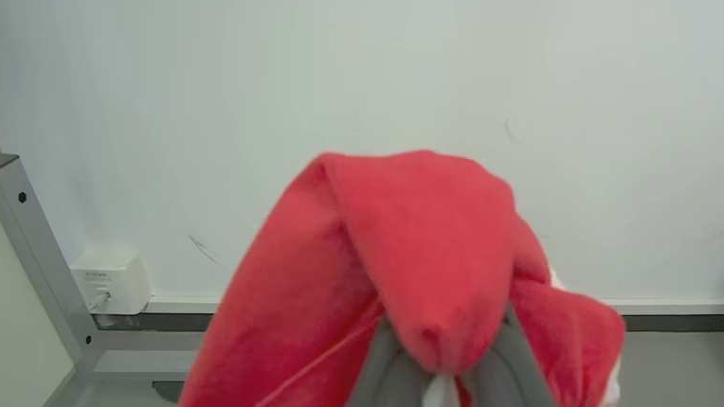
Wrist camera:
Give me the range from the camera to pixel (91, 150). 28.3 in.
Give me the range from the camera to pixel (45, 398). 25.2 in.
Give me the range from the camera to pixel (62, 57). 26.0 in.
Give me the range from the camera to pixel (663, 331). 29.5 in.
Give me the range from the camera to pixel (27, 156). 29.0 in.
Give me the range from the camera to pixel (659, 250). 26.8 in.
